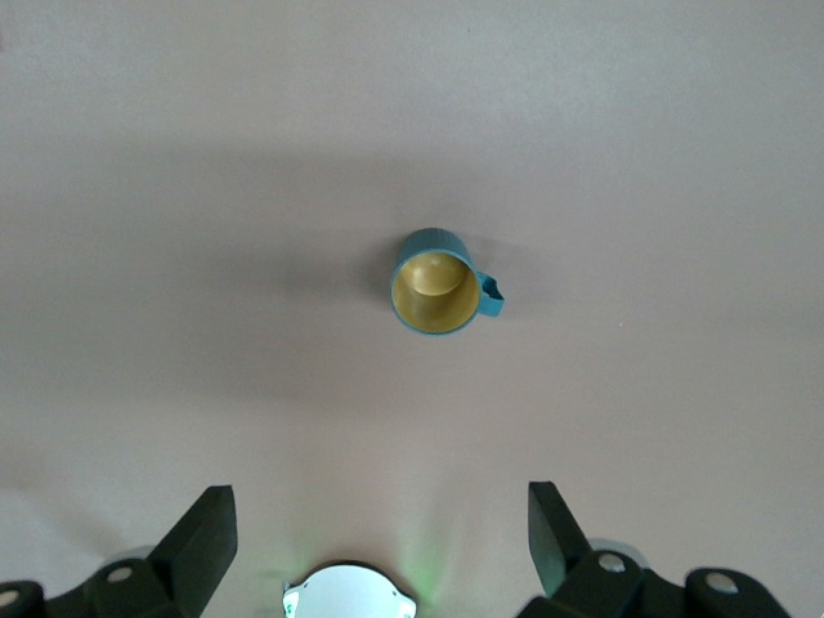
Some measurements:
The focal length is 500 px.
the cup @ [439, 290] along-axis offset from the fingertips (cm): 37.4
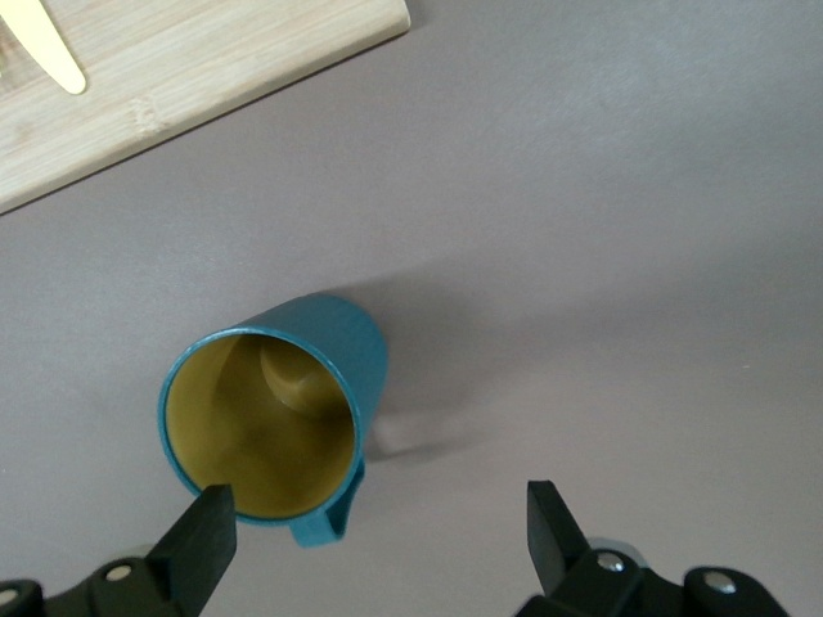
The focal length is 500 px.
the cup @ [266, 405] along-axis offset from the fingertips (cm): 10.1
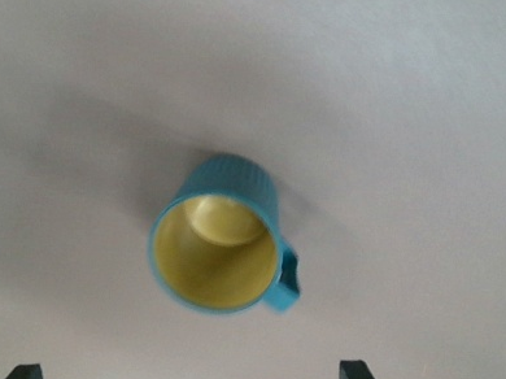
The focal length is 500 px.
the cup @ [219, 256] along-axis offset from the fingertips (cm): 21.2
